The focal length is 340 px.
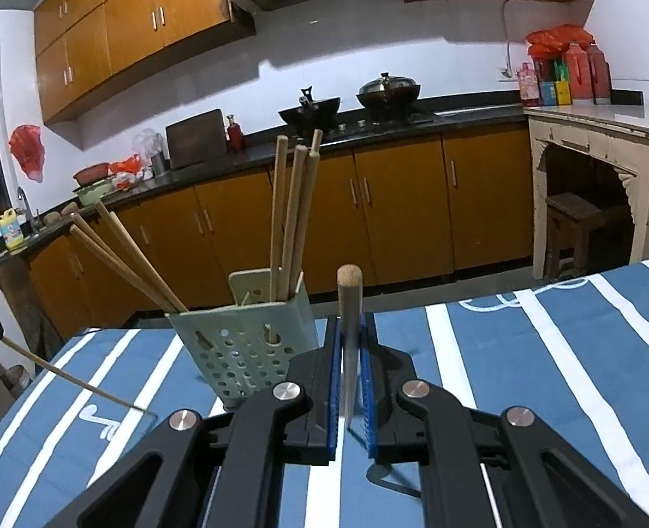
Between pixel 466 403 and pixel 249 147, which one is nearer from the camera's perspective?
pixel 466 403

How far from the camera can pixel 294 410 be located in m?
0.08

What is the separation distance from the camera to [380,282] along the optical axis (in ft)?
5.30

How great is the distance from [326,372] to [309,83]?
1939mm

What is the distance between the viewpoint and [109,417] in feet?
1.17

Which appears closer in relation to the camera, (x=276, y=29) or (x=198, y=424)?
(x=198, y=424)

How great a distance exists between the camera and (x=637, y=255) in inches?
22.99

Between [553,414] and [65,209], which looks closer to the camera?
[553,414]

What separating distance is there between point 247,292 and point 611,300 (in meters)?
0.47

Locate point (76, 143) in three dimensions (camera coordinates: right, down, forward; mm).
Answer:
(-1984, -888, 1997)

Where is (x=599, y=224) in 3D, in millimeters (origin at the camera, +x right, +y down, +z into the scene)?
(963, -119, 888)

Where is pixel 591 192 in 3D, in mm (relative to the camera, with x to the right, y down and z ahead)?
(1088, -276, 1037)

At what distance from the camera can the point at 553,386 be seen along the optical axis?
10.57 inches

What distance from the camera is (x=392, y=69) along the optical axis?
1.63 metres

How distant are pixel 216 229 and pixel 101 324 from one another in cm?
93.2

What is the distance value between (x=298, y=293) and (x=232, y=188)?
1.31 m

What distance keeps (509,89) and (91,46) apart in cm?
257.3

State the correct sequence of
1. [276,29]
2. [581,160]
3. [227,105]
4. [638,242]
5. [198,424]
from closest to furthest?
[198,424], [638,242], [581,160], [276,29], [227,105]

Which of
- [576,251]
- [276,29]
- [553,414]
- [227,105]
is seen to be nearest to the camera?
[553,414]

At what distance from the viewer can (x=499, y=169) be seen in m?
1.28

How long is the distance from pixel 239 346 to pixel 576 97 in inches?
75.72

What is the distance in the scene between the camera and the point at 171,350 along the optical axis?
47.8cm

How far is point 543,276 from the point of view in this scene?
1.37 m
